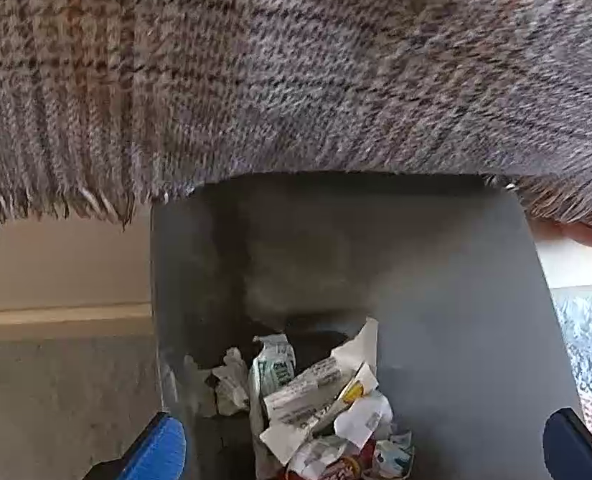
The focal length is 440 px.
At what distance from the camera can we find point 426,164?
0.606ft

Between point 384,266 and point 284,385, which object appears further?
point 384,266

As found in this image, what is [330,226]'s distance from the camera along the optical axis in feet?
0.633

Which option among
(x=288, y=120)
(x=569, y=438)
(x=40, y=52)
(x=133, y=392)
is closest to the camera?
(x=569, y=438)

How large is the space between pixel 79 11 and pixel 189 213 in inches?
3.94

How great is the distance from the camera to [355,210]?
0.198 meters

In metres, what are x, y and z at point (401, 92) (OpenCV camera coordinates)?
(0.035, -0.052, 0.145)

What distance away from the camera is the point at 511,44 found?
123 mm

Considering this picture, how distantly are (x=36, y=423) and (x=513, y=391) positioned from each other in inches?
15.01

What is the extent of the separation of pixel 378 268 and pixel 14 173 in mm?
158

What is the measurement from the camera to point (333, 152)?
0.171m

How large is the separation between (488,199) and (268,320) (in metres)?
0.133

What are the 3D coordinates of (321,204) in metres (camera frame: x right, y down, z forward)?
(0.011, -0.016, 0.196)

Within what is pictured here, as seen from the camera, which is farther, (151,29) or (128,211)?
(128,211)

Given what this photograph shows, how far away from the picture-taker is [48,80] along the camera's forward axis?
11.7 cm

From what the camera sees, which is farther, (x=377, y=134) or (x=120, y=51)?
(x=377, y=134)

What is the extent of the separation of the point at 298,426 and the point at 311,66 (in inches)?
4.72

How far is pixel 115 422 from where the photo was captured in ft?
1.117

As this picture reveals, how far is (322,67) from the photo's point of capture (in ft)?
0.435

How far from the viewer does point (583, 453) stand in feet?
0.238

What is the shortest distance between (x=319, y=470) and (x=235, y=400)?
0.040 meters

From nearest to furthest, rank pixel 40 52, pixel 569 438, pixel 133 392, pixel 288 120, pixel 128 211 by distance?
pixel 569 438, pixel 40 52, pixel 288 120, pixel 128 211, pixel 133 392

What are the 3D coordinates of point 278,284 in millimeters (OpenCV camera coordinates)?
(-7, 18, 178)
